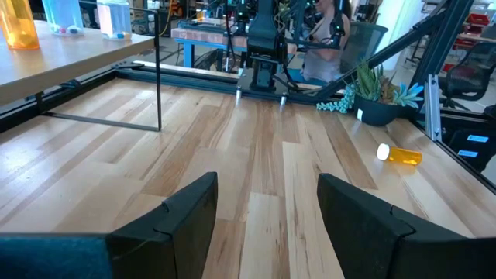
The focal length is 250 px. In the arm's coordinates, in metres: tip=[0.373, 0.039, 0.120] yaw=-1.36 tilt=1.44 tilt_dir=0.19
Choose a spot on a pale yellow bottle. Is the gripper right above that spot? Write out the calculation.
Pale yellow bottle: at (390, 153)
Spot straight below the gripper: below the picture
Offset right in the picture ≈ 0.239 m
Offset up in the picture ≈ 0.271 m
Picture right, in the arm's axes = (cos(yaw), sin(yaw)) = (cos(-1.36), sin(-1.36)) = (0.209, -0.978)
Picture up, in the arm's axes = (-sin(yaw), cos(yaw)) = (0.978, 0.209)
Move = offset right × picture right + offset up × picture up = 0.239 × (0.209, -0.978) + 0.271 × (0.978, 0.209) = (0.315, -0.177) m
New position = tip + move = (0.373, 0.039) + (0.315, -0.177) = (0.688, -0.138) m
Distance to move = √(0.315² + (-0.177)²) = 0.361 m
Lined up (within 0.02 m)? 0.361 ≥ 0.02, so no
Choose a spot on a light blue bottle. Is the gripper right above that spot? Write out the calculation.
Light blue bottle: at (60, 19)
Spot straight below the gripper: below the picture
Offset right in the picture ≈ -0.233 m
Offset up in the picture ≈ 0.232 m
Picture right, in the arm's axes = (cos(yaw), sin(yaw)) = (cos(-1.36), sin(-1.36)) = (0.209, -0.978)
Picture up, in the arm's axes = (-sin(yaw), cos(yaw)) = (0.978, 0.209)
Move = offset right × picture right + offset up × picture up = -0.233 × (0.209, -0.978) + 0.232 × (0.978, 0.209) = (0.178, 0.276) m
New position = tip + move = (0.373, 0.039) + (0.178, 0.276) = (0.551, 0.315) m
Distance to move = √(0.178² + 0.276²) = 0.328 m
Lined up (within 0.02 m)? 0.328 ≥ 0.02, so no
